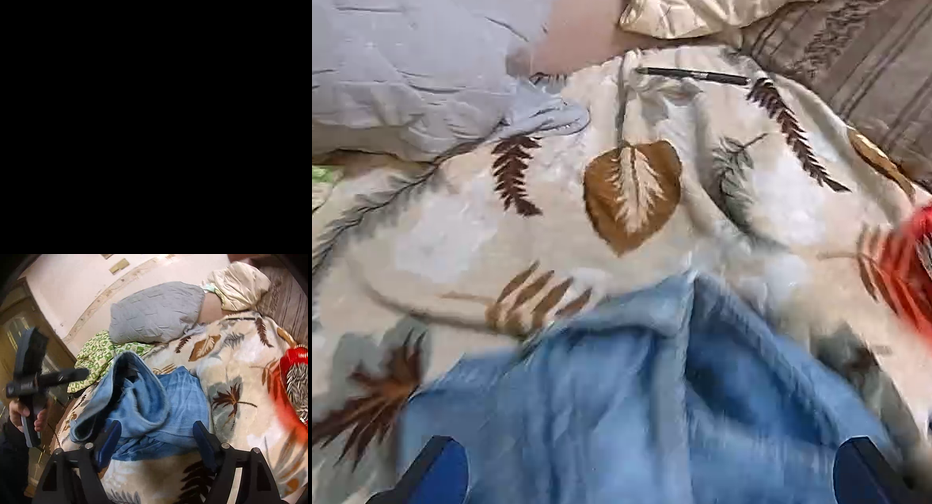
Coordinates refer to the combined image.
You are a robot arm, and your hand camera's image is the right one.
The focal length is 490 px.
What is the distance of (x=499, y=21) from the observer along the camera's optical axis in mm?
459

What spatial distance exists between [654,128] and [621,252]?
0.652ft

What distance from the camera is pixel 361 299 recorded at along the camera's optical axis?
0.349 m

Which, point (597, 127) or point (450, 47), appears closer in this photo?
point (450, 47)

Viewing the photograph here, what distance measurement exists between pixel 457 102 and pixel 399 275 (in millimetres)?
178

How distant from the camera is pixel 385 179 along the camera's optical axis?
0.459 meters

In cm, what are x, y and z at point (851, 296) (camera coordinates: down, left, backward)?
(3.5, -19.7, -38.5)

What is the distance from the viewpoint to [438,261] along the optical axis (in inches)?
15.12

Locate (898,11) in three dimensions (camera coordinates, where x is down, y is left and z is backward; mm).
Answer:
(-352, -380, -547)

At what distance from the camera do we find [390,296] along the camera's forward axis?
351 mm

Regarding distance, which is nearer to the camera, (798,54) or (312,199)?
(312,199)

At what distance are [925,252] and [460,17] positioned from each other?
1.692 ft

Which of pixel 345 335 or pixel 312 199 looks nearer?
pixel 345 335

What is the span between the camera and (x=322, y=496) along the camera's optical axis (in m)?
0.237

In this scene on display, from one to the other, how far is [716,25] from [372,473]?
2.415ft

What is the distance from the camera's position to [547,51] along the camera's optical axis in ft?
2.053

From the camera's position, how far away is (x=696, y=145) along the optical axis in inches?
20.43
